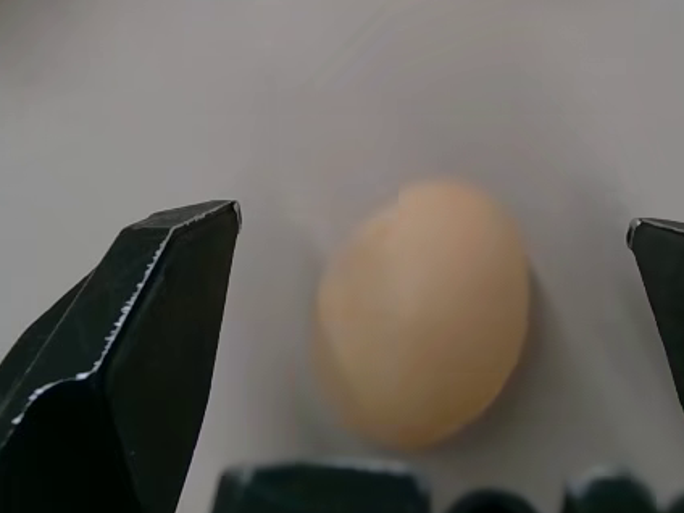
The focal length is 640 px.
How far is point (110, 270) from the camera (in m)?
0.067
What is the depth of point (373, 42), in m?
0.142
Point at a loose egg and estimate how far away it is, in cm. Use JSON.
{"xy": [423, 310], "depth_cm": 10.0}
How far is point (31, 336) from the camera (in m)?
0.061
